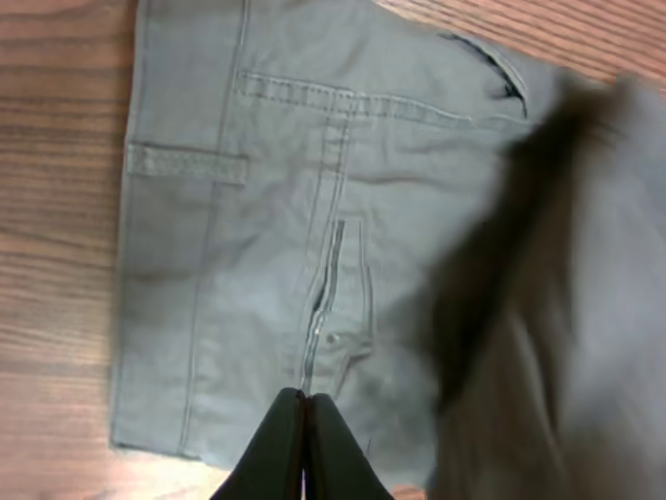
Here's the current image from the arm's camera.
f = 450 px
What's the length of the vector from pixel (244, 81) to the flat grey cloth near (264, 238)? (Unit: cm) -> 7
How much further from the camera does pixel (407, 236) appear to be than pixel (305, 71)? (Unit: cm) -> 5
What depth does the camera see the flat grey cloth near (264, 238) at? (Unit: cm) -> 23
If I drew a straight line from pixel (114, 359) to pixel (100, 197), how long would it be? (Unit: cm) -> 9
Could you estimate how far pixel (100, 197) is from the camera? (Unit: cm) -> 20
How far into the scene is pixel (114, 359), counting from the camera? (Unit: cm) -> 23
